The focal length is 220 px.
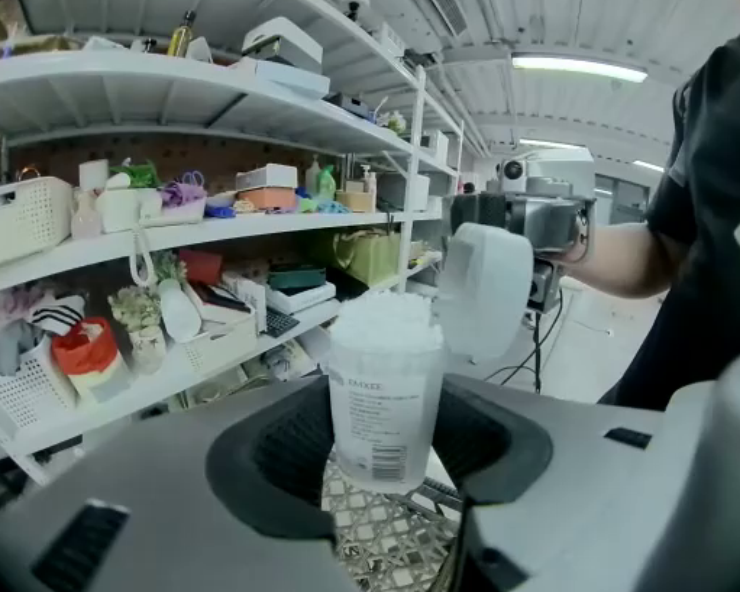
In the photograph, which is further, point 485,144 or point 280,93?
point 485,144

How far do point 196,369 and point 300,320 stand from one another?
1.417ft

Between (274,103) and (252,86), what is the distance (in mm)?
162

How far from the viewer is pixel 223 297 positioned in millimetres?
592

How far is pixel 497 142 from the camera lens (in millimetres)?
3913

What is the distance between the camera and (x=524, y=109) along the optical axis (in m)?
2.250

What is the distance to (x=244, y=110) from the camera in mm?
581

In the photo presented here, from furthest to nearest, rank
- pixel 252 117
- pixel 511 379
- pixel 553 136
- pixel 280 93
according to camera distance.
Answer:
1. pixel 553 136
2. pixel 511 379
3. pixel 252 117
4. pixel 280 93

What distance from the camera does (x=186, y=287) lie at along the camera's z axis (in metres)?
0.610

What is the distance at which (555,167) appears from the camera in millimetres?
132

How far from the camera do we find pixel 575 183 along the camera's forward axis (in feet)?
0.405

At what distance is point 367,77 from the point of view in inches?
35.79

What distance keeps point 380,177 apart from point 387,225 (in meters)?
0.552

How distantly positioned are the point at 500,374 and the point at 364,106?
6.112ft

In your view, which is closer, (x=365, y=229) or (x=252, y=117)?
(x=252, y=117)

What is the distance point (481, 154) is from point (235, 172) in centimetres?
538.4

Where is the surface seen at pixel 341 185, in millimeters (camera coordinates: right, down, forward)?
(-229, -837, 1535)

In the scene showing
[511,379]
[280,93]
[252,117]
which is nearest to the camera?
[280,93]

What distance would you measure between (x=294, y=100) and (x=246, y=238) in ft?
2.804

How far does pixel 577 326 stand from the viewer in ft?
6.760

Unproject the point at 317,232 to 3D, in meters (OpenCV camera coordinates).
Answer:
(-0.328, -0.392, 1.306)

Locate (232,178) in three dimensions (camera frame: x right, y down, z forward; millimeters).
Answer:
(-750, -608, 967)

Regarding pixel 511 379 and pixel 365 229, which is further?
pixel 511 379
